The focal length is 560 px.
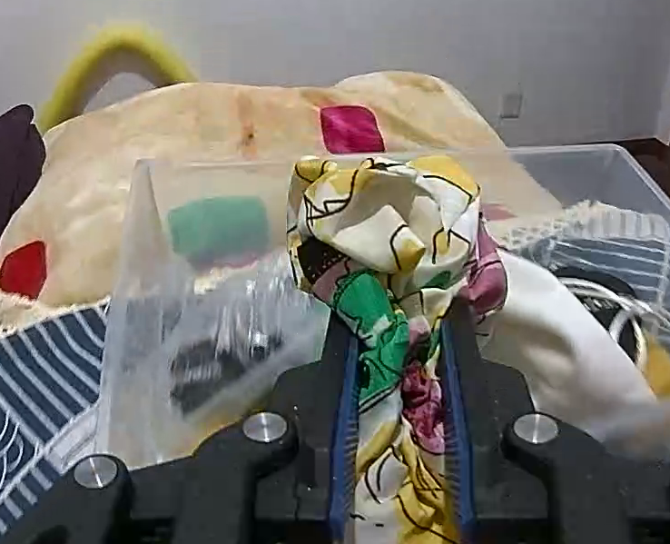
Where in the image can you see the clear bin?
(619, 166)

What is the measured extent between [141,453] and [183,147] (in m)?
0.562

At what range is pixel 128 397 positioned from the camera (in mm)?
171

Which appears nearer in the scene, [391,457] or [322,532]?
[322,532]

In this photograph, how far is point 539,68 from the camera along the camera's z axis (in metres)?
1.768

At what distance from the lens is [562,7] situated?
1.637 metres

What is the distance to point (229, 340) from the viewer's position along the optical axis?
0.596ft

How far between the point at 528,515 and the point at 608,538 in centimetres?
1.3

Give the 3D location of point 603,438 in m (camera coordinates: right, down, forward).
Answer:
(0.081, 0.055, 0.155)

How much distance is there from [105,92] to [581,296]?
1.469 m

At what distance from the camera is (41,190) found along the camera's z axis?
62.3 centimetres

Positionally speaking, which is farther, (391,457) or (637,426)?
(637,426)

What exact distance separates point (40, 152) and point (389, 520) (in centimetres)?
80.6

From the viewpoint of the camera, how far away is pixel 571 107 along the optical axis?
75.48 inches

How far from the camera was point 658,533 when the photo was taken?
0.063 m

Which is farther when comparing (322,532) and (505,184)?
(505,184)

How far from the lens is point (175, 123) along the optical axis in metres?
0.695

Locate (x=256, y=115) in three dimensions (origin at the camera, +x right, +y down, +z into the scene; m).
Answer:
(-0.109, -0.208, 0.731)
